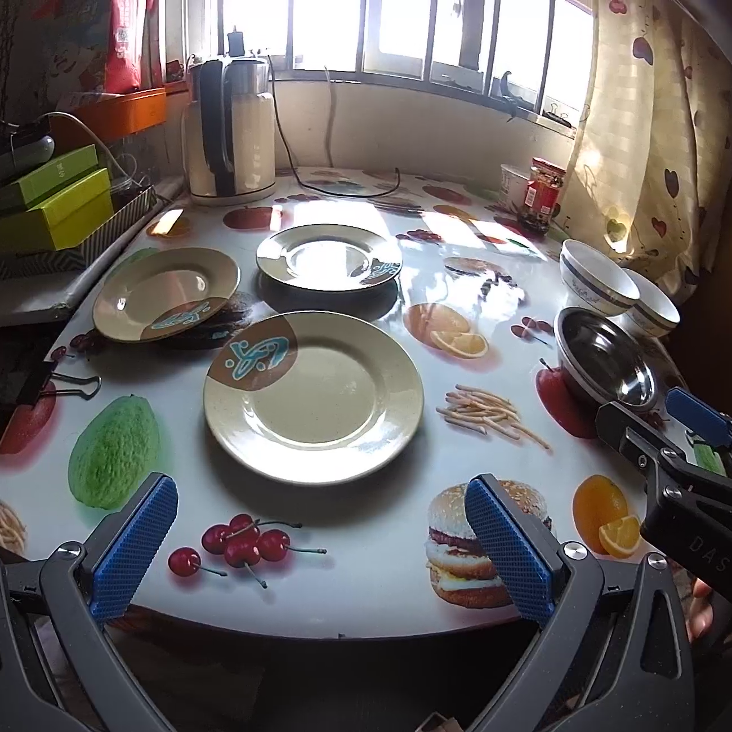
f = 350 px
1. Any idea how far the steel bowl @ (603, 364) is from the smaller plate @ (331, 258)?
30.8cm
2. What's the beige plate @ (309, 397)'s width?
14.5cm
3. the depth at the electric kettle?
42.2cm
